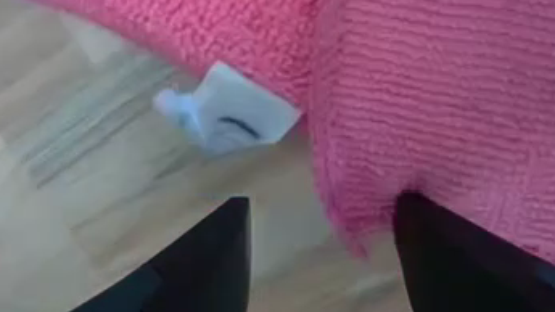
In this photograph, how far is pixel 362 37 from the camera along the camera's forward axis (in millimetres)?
99

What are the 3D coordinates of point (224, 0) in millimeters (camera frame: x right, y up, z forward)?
(-11, 31, 102)

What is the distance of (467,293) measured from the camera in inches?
3.00

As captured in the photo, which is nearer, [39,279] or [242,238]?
[242,238]

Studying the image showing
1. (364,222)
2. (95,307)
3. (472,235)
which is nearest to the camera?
(95,307)

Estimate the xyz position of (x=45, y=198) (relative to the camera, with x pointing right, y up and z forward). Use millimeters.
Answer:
(-55, -10, 123)

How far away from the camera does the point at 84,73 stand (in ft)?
0.36

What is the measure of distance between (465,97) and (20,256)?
110mm

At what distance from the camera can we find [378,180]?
0.11 metres

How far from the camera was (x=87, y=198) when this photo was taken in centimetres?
12.1

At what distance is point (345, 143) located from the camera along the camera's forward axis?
0.11 m

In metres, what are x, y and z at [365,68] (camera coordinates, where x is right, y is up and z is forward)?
(0.017, 0.017, 0.100)

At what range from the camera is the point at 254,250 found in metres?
0.12

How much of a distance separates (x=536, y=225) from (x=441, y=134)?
1.11 inches

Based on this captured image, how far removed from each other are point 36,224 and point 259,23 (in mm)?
73

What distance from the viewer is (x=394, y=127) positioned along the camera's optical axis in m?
0.10

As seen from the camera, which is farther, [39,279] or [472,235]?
[39,279]

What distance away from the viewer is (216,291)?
2.90 inches

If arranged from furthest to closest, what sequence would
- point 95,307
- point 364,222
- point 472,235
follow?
1. point 364,222
2. point 472,235
3. point 95,307

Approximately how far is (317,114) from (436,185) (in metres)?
0.03

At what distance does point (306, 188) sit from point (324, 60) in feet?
0.09

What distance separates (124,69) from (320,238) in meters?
0.06

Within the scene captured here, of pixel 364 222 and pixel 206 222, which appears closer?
pixel 206 222
